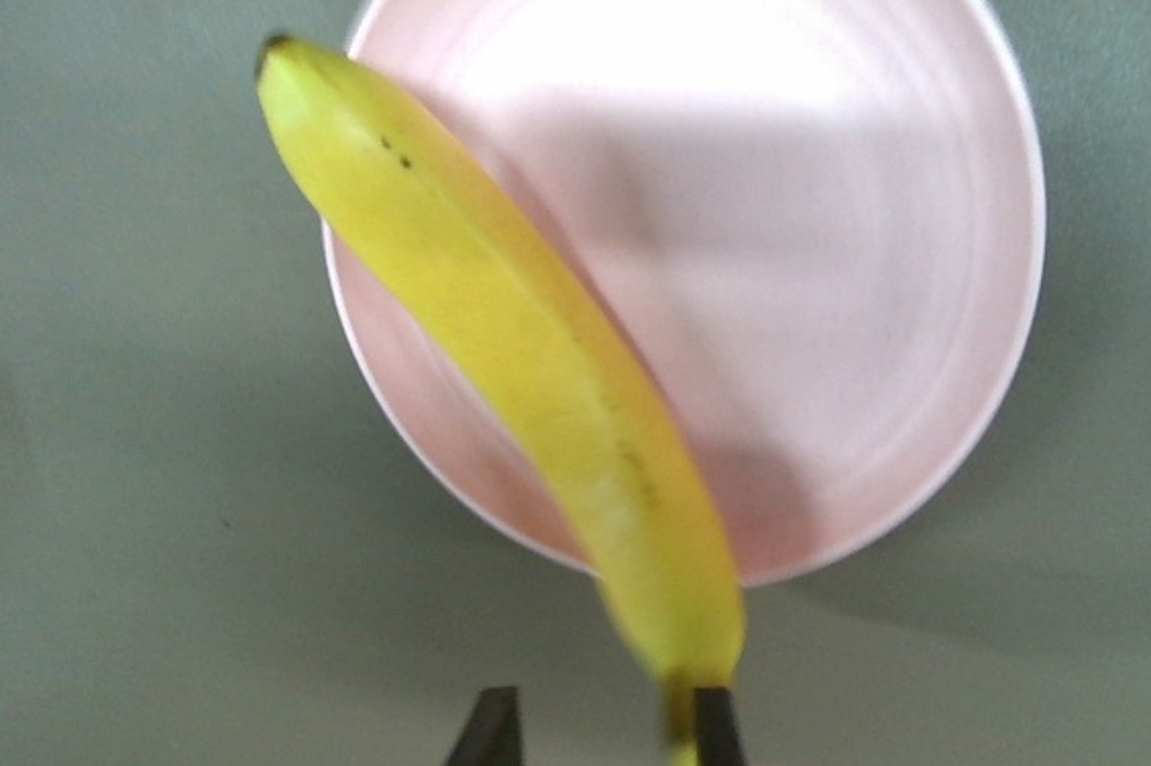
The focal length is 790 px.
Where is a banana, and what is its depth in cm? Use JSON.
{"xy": [369, 155], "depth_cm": 16.8}
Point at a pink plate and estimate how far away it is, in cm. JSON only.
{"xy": [777, 147], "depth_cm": 20.5}
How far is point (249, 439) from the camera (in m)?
0.304
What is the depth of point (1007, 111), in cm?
17.8
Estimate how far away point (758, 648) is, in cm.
27.2
